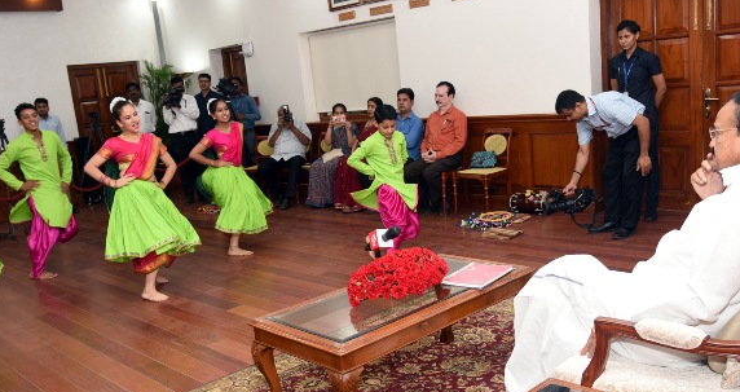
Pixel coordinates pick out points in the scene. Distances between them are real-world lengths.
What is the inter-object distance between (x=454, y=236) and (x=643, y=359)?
3798mm

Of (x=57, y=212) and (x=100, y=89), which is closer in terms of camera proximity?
(x=57, y=212)

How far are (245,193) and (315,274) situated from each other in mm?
1204

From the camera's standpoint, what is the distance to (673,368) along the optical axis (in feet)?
7.25

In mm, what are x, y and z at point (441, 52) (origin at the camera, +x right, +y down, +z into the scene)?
(776, -1553, 7268)

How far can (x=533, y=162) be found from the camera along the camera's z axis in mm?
6827

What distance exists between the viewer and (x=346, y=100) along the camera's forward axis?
877 cm

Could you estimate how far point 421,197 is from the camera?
7352 millimetres

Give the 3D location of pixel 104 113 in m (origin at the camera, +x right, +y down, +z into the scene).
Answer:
(-4.32, -1.35, 10.97)

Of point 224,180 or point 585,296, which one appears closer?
point 585,296

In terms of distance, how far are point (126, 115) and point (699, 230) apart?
13.2 feet

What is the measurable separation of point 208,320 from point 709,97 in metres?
4.47

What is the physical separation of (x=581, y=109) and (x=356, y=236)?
242 centimetres

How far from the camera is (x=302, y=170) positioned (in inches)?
340

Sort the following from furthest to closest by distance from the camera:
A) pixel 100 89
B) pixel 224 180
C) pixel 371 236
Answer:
pixel 100 89 → pixel 224 180 → pixel 371 236

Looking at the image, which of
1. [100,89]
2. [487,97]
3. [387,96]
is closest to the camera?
[487,97]

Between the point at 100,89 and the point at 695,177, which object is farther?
the point at 100,89

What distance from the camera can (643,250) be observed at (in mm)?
5093

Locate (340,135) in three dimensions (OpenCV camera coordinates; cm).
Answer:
(-35, -74, 821)

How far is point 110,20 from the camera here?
10.8m

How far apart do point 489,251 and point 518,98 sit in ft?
6.61

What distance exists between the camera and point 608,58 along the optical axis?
6321 millimetres

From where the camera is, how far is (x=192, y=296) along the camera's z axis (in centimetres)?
509
